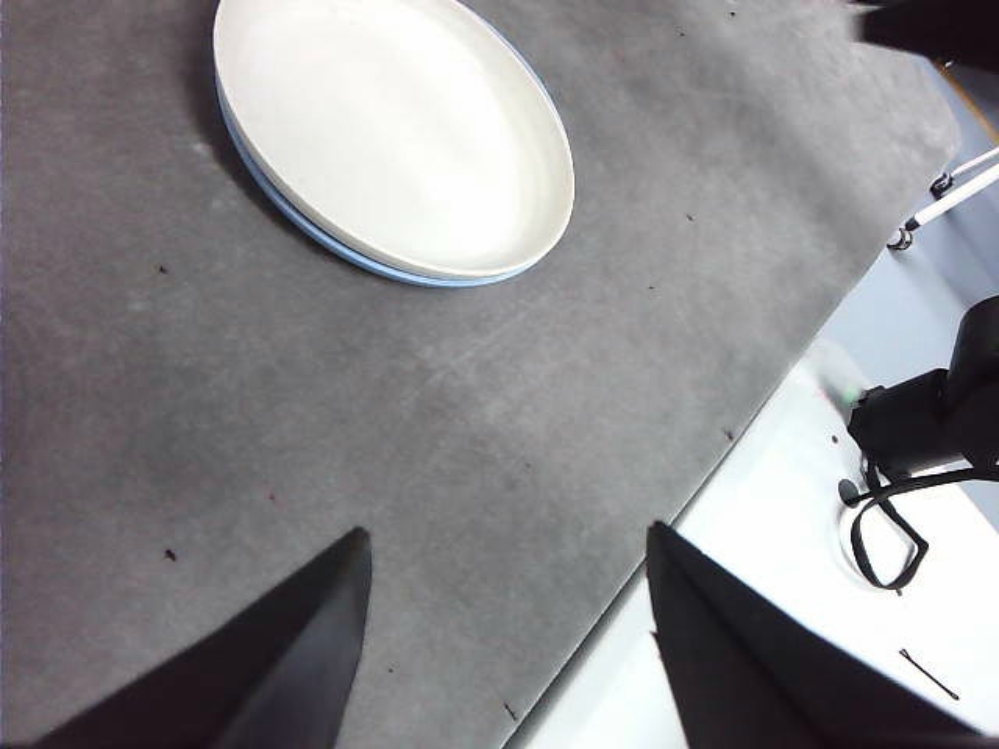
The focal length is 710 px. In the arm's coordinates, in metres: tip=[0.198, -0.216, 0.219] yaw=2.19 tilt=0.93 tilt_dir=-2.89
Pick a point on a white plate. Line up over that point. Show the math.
White plate: pixel (391, 134)
Where the gripper would land: (295, 665)
Error right in the image ≈ 0.009 m
Error up in the image ≈ 0.273 m
Image right, in the arm's axes = (cos(yaw), sin(yaw)) = (cos(2.19), sin(2.19)) = (-0.580, 0.814)
Image up, in the arm's axes = (-sin(yaw), cos(yaw)) = (-0.814, -0.580)
Move = error right * image right + error up * image up = 0.009 * (-0.580, 0.814) + 0.273 * (-0.814, -0.580) = (-0.227, -0.151) m
Goal = tip + move = (0.198, -0.216) + (-0.227, -0.151) = (-0.029, -0.367) m
Distance to move = sqrt((-0.227)^2 + (-0.151)^2) = 0.273 m
Already lined up (within 0.02 m)? 0.273 >= 0.02, so no
